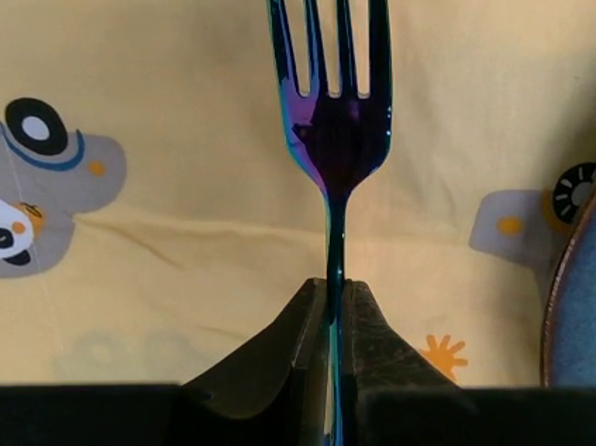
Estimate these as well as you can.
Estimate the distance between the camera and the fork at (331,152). 12.8 cm
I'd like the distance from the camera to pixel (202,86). 15.2 cm
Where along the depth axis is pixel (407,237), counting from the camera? 16.1 cm
